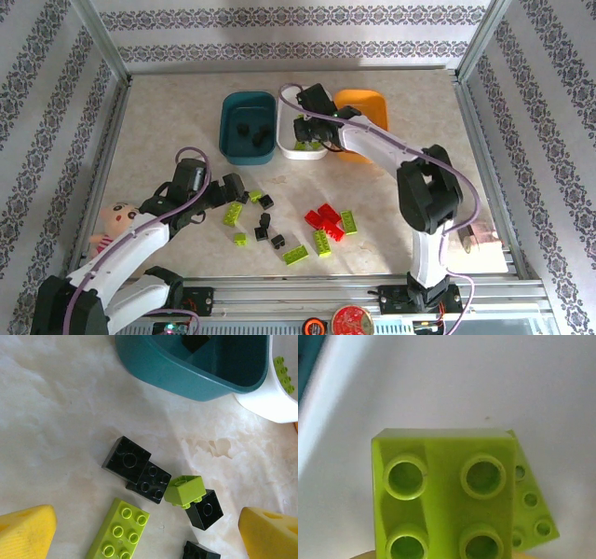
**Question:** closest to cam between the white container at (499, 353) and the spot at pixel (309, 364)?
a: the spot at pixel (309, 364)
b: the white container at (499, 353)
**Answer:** a: the spot at pixel (309, 364)

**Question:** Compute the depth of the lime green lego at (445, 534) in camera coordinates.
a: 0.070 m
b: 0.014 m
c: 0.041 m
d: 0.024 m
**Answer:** a: 0.070 m

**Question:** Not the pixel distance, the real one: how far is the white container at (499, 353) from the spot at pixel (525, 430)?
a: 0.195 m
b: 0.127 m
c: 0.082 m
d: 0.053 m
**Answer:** d: 0.053 m

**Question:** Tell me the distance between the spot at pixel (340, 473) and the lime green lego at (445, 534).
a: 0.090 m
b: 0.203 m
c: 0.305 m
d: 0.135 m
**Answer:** d: 0.135 m

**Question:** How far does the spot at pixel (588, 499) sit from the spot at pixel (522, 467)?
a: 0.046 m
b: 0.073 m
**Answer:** a: 0.046 m

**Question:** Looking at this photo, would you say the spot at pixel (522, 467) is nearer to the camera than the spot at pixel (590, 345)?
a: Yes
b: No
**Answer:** a: Yes

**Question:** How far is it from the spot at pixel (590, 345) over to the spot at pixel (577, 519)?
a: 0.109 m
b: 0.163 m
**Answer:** a: 0.109 m

